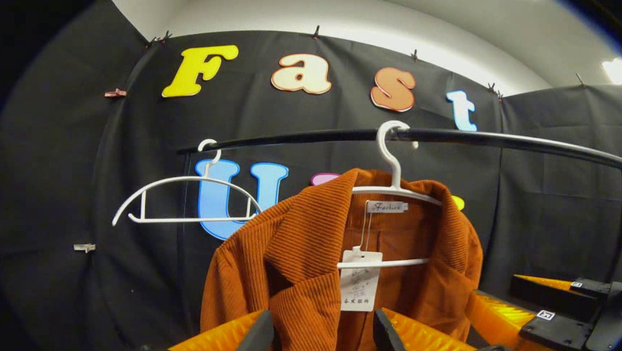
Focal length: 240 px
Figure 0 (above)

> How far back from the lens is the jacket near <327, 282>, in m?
From the lens, the jacket near <327, 282> is about 0.194 m away.
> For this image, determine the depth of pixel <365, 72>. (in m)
From the viewpoint of this photo, pixel <365, 72> is 0.905 m away.
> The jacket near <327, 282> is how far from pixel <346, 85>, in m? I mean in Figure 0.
The actual distance between pixel <346, 85> and the jacket near <327, 282> is close to 0.887 m.
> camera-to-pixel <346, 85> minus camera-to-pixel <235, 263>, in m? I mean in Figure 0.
Relative to pixel <235, 263>, pixel <346, 85> is further back by 0.675 m.
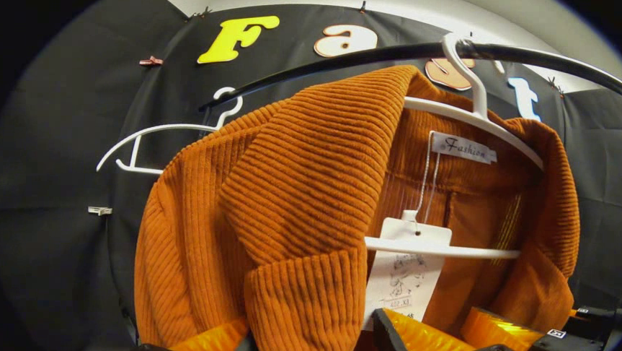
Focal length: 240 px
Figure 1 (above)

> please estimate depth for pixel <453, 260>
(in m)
The estimated depth of pixel <453, 260> from the camera is 0.128 m.
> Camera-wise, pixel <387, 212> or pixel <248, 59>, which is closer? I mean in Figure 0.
Comparing pixel <387, 212> with pixel <248, 59>, the nearer to the camera is pixel <387, 212>.
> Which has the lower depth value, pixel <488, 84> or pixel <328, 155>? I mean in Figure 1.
Comparing pixel <488, 84> with pixel <328, 155>, the nearer to the camera is pixel <328, 155>.
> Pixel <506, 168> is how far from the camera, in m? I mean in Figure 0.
The range from the camera to pixel <506, 168> is 0.762 m.
